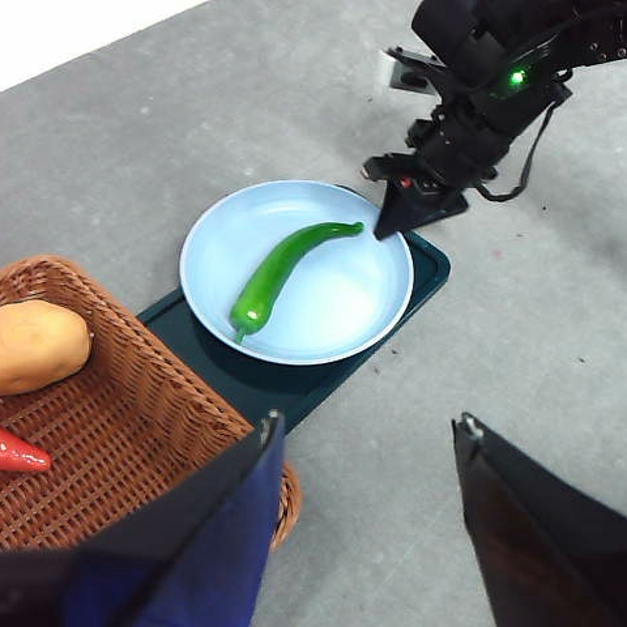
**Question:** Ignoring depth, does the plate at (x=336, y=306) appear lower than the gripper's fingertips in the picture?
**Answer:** no

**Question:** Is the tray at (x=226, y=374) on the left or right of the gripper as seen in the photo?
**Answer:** left

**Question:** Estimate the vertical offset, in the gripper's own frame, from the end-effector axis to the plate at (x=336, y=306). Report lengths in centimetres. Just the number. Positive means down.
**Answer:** 10.6

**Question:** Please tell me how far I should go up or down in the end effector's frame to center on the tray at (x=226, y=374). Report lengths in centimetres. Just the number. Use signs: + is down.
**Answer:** 14.1

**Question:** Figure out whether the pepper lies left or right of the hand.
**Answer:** left

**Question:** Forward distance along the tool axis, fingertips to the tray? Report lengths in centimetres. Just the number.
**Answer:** 31.6

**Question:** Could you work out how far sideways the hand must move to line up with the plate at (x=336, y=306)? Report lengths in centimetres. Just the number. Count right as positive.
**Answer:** -3.2

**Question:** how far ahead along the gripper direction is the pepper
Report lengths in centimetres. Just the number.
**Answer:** 39.0

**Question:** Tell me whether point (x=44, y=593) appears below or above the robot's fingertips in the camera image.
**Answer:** below

